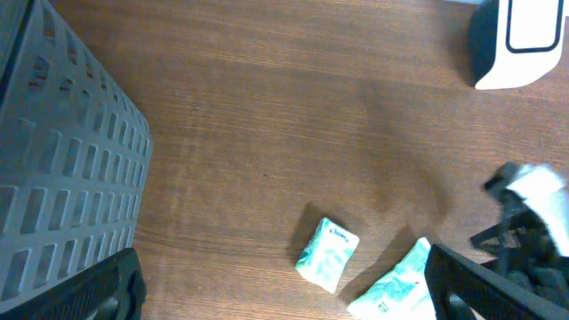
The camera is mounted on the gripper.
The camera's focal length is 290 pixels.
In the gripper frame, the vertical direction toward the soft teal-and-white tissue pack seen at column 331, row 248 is down.
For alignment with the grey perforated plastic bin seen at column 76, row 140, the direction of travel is left.
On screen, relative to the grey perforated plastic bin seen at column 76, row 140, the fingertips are lower.
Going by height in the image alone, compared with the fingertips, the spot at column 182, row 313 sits lower.
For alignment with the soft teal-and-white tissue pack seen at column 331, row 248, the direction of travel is right.
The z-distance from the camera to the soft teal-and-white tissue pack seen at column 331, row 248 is 356 mm.
